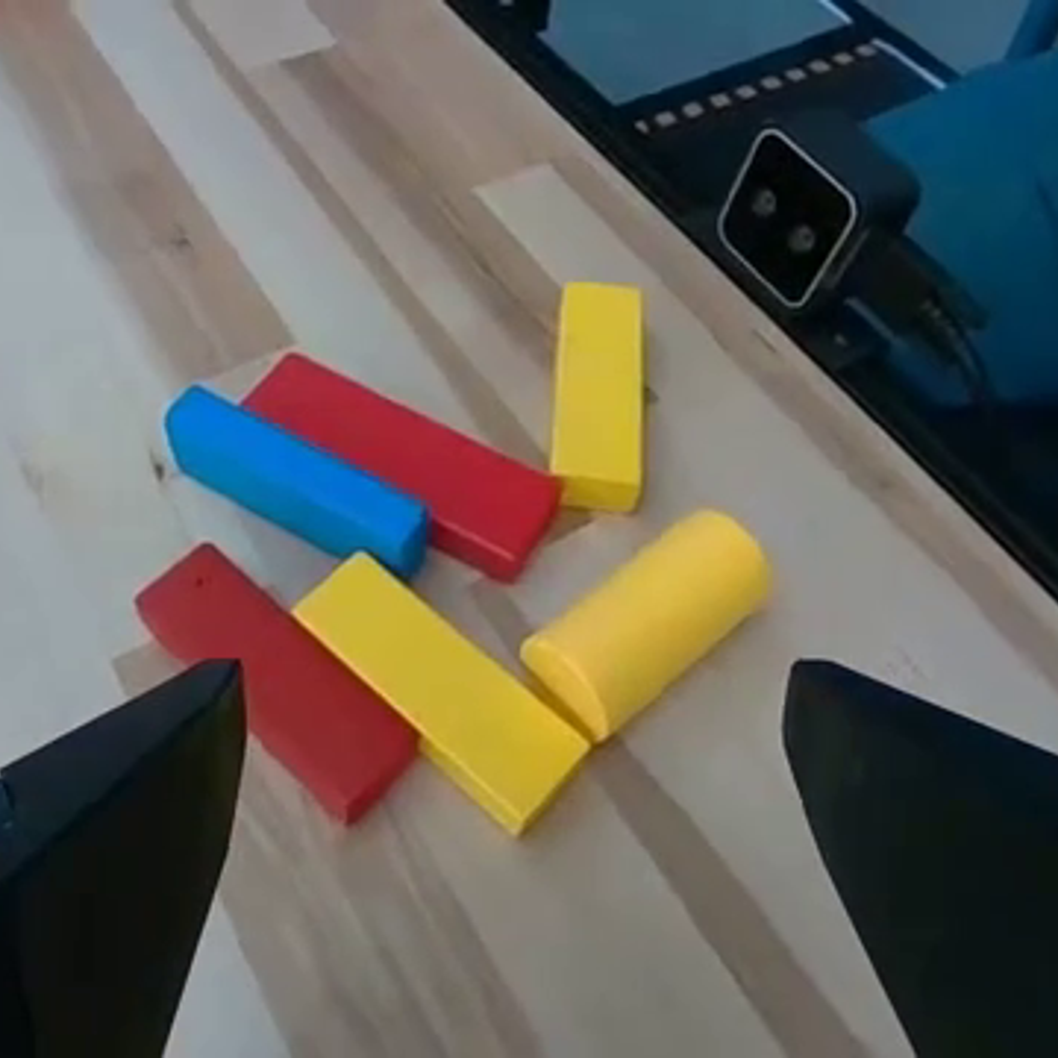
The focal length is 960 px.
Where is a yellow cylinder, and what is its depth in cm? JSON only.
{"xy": [645, 627], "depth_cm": 22.1}
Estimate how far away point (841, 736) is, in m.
0.09
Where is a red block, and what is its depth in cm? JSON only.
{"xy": [489, 498], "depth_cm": 25.3}
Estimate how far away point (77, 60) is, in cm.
36.6
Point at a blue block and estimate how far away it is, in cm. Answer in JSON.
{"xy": [239, 454], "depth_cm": 24.8}
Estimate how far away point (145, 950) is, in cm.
7.9
